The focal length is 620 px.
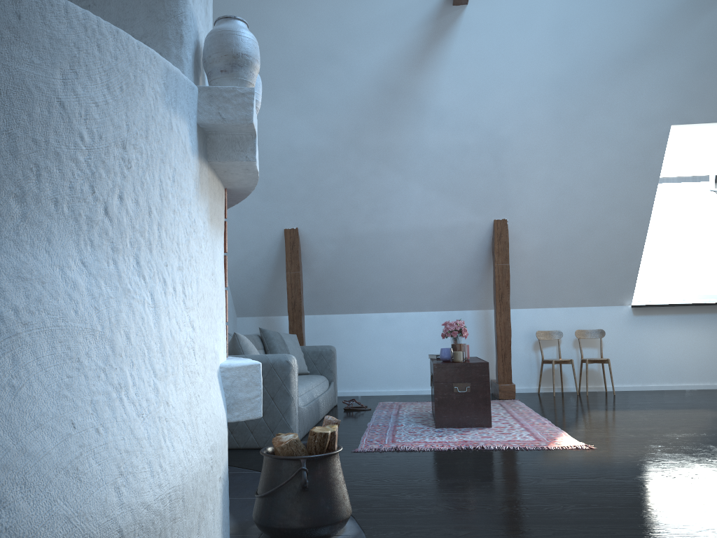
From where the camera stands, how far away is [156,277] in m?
1.72

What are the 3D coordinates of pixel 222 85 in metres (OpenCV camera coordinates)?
(-0.47, -0.64, 2.15)

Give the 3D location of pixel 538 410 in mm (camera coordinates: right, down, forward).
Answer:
(1615, 1269, 5583)

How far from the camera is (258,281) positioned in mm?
7106

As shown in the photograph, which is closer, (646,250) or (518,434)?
(518,434)

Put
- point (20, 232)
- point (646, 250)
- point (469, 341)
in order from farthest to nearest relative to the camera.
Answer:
point (646, 250), point (469, 341), point (20, 232)

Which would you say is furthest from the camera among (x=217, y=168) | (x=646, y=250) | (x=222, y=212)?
(x=646, y=250)

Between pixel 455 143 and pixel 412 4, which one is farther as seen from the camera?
pixel 455 143

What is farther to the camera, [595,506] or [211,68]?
[595,506]

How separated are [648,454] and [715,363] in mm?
4052

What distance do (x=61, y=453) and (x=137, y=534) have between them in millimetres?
248

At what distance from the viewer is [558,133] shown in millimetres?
5909

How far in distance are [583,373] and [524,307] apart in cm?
98

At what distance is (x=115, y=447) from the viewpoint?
1.30 meters

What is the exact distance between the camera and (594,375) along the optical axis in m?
7.01

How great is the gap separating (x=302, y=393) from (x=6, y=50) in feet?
12.2

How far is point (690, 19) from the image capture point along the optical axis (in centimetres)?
527

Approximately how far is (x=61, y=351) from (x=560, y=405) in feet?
17.5

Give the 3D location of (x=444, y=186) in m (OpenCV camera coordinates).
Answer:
(0.88, -0.83, 6.29)

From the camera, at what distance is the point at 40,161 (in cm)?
143

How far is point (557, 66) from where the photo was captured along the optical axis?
555 cm

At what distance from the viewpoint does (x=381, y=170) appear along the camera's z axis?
6.22 meters

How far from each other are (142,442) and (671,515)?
83.0 inches
